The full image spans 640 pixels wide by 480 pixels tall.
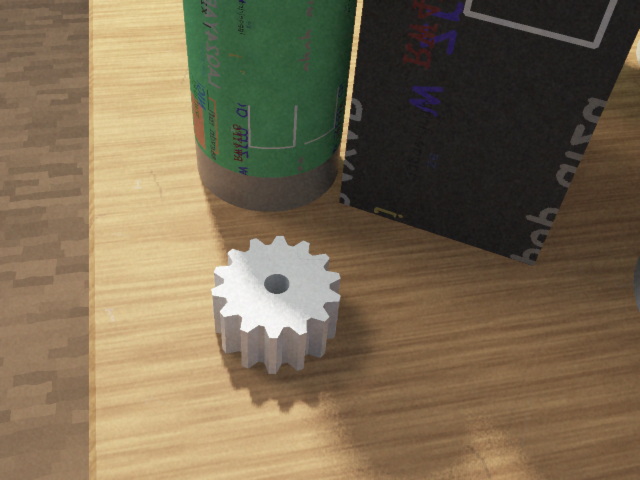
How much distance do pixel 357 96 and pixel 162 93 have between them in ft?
0.317

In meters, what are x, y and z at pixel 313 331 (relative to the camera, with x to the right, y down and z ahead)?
(-0.002, 0.024, 0.183)

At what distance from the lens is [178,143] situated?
24.6cm

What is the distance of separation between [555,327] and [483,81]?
2.92 inches

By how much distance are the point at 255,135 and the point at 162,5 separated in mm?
134

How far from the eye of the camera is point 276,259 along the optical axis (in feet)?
0.628

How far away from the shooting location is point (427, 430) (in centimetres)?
17.9

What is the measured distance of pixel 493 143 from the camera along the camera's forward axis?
19.2 cm

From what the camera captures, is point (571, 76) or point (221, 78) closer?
point (571, 76)

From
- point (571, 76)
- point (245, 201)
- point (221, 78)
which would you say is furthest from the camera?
point (245, 201)

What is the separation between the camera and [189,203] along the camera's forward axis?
227 mm

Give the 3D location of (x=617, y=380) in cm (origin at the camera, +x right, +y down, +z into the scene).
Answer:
(8.1, 3.8, 19.3)

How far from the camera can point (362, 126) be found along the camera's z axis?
0.673ft

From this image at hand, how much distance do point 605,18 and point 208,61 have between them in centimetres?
10.0

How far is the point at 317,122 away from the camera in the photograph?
0.677 ft

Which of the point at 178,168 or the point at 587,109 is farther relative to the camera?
the point at 178,168

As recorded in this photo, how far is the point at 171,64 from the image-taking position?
0.277 meters

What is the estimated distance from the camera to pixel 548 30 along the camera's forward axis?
0.165 m

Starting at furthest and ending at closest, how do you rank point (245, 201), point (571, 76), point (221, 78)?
1. point (245, 201)
2. point (221, 78)
3. point (571, 76)

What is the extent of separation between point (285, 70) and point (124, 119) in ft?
0.292

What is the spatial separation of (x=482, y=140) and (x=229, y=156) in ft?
0.243

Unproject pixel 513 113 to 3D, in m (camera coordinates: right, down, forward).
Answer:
(0.050, -0.033, 0.183)
